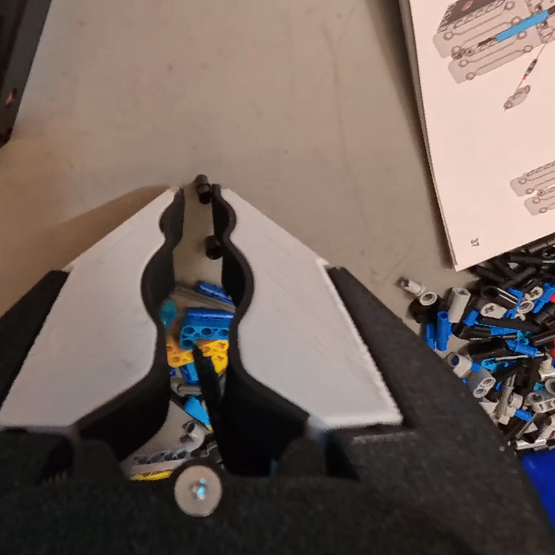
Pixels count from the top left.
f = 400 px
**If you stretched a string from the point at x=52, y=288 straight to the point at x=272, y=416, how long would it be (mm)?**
53 millimeters.

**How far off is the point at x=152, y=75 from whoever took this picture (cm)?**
12.6 centimeters.

